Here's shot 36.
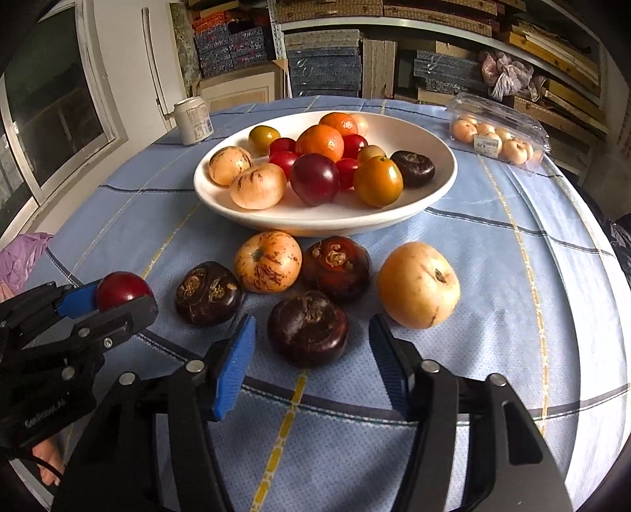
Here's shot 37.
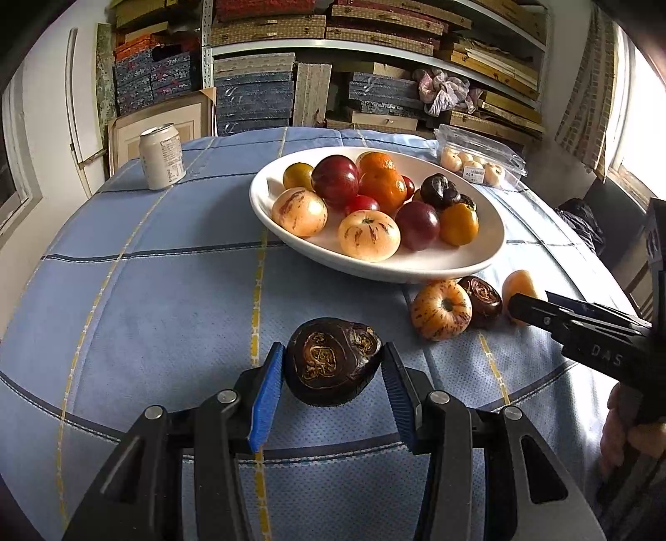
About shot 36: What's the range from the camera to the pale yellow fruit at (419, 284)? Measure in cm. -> About 10.7 centimeters.
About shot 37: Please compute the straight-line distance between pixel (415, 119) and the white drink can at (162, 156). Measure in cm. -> About 126.0 centimeters.
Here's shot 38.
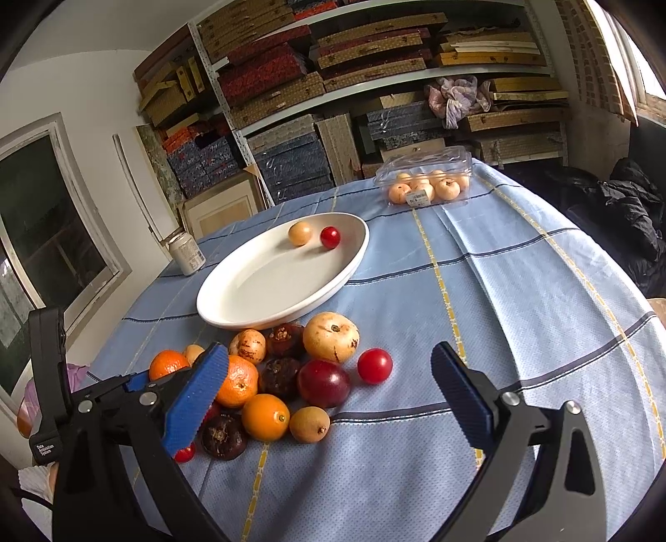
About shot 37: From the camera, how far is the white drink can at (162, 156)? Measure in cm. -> About 25.5 centimeters.
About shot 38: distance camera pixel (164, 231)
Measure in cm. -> About 141.7 centimeters.
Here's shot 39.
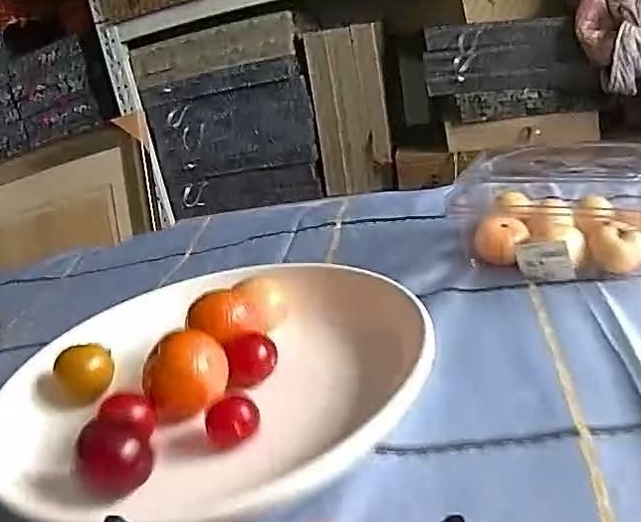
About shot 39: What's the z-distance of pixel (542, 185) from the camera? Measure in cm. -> About 45.1 centimeters.
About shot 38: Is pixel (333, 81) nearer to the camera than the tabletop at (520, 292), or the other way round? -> The tabletop at (520, 292).
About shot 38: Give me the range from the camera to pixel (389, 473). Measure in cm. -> About 12.4 centimeters.
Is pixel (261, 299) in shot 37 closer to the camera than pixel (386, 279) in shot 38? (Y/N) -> Y.
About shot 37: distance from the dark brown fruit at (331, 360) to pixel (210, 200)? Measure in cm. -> About 24.8 centimeters.
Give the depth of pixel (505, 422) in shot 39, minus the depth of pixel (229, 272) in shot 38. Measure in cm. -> -12.0 centimeters.
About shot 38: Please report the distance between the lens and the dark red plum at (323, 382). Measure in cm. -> About 17.1 centimeters.
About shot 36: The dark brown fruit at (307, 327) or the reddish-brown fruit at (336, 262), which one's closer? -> The dark brown fruit.
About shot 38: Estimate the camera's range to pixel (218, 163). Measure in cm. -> About 141.1 centimeters.
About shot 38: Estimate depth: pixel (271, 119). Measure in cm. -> About 117.0 centimeters.
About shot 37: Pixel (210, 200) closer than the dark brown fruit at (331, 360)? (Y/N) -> N.
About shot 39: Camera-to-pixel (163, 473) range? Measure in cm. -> About 28.3 centimeters.
